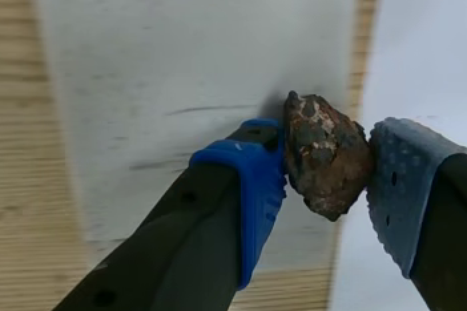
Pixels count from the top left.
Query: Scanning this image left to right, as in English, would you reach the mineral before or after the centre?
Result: after
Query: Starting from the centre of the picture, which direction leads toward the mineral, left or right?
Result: right
